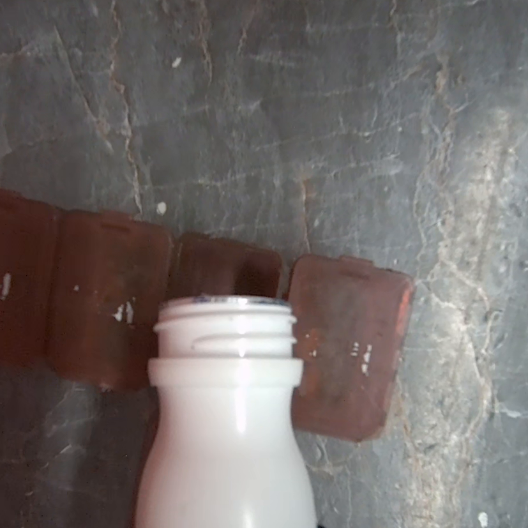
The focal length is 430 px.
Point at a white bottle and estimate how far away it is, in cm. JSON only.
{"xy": [226, 527], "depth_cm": 6.8}
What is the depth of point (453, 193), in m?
0.12
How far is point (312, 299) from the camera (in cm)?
10.3
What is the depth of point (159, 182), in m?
0.13
